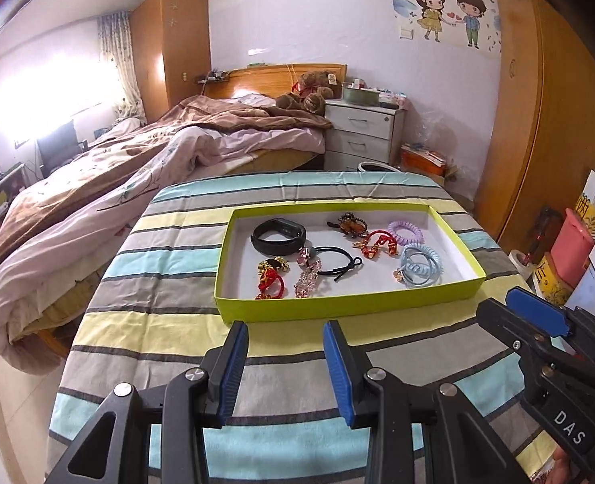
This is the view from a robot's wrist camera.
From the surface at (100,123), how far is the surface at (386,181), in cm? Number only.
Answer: 295.1
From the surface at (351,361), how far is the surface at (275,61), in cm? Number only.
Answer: 228.7
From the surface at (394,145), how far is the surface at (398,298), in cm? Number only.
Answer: 130.7
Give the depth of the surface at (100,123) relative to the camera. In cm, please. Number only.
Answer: 182.1
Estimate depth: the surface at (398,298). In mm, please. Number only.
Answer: 206
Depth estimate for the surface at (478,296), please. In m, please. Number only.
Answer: 0.229
